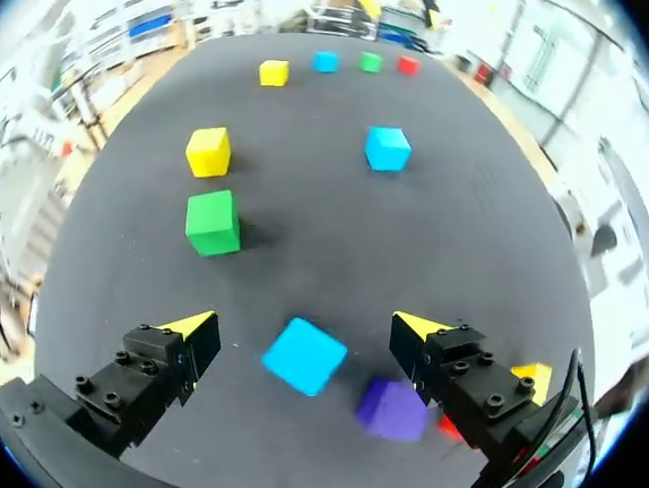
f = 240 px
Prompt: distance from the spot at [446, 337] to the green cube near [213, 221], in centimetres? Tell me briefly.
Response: About 13.3 centimeters.

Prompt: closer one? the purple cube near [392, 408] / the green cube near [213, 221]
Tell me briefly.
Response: The purple cube, I think.

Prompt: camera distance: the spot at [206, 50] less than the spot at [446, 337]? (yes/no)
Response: No

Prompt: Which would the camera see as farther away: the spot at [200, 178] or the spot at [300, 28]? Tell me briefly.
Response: The spot at [300, 28] is further.

